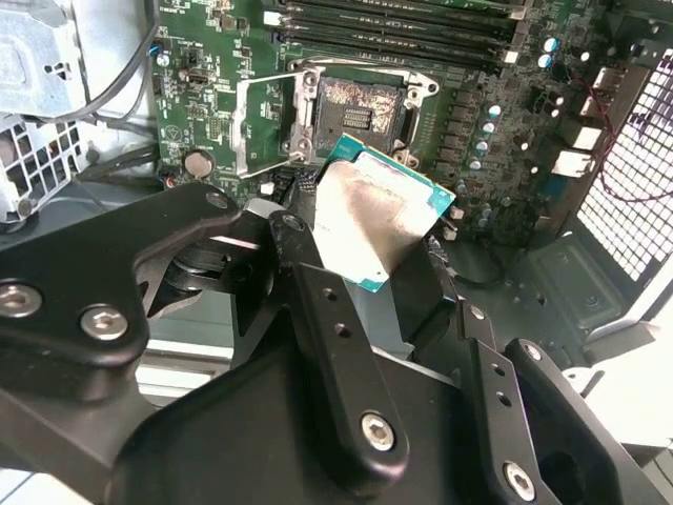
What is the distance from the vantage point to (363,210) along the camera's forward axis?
0.141m

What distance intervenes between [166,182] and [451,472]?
31.5 centimetres

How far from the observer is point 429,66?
0.899ft

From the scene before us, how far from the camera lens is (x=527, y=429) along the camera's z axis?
78mm

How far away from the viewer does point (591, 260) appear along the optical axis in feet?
0.884

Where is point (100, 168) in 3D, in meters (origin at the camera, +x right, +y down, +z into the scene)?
(-0.183, -0.064, 0.324)

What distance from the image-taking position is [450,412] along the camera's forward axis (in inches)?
3.22

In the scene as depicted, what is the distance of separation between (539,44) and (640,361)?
7.80 inches

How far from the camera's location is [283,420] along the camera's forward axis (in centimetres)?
6.5

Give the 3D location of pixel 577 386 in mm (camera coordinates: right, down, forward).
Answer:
(138, 77, 234)

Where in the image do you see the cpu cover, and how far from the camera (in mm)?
(264,126), 301 mm

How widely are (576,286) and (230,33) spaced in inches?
10.77

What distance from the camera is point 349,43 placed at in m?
0.266

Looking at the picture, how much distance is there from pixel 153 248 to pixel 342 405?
46 millimetres

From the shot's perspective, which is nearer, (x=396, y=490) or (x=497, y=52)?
(x=396, y=490)

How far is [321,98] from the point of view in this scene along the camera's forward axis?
0.285 metres

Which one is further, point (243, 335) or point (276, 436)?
point (243, 335)
